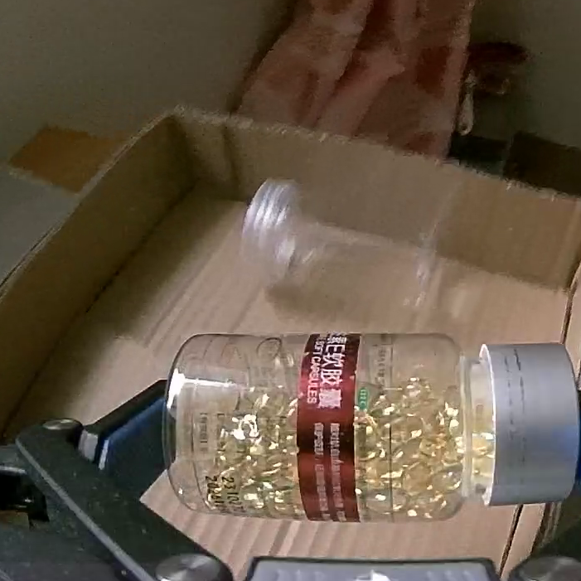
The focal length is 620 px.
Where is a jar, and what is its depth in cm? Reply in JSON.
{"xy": [331, 427], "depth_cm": 11.3}
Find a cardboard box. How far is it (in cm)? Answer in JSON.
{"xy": [82, 311], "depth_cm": 30.2}
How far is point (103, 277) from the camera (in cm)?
31.2
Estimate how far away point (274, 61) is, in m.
0.821
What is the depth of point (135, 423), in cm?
10.8
